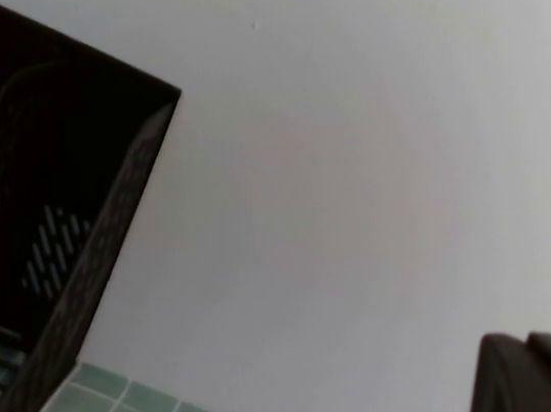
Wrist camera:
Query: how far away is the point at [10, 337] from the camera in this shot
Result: Looks like 57.5 cm.
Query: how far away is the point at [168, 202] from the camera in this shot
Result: Looks like 52.2 cm.
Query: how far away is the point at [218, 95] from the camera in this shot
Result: Looks like 48.5 cm.
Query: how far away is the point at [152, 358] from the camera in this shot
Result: Looks like 57.6 cm.
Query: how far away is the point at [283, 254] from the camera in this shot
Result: Looks like 52.5 cm.
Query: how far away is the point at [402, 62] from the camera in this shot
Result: Looks like 45.9 cm.
